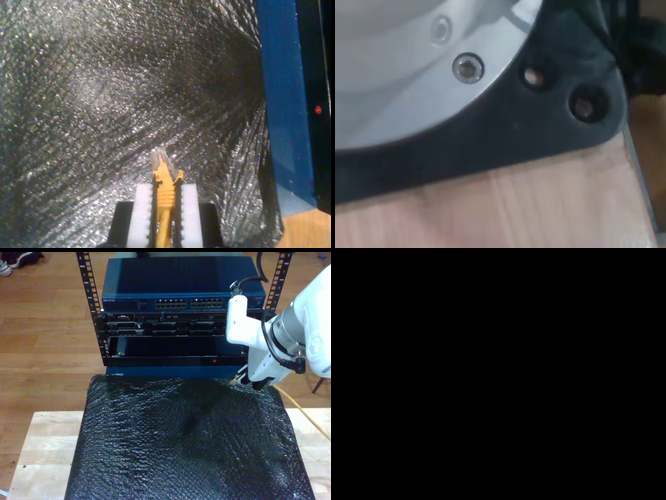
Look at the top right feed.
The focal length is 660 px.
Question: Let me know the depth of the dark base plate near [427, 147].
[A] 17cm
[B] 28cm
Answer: A

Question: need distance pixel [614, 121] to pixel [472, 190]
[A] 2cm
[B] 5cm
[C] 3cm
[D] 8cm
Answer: B

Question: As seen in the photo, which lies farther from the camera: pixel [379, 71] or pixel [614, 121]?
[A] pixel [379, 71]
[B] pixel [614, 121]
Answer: B

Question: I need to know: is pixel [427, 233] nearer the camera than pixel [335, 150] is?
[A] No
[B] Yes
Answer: A

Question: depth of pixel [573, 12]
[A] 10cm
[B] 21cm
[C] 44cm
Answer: B

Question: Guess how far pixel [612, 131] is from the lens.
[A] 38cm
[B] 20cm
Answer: B

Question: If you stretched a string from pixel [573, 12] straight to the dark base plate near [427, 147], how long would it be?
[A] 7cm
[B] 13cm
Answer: A

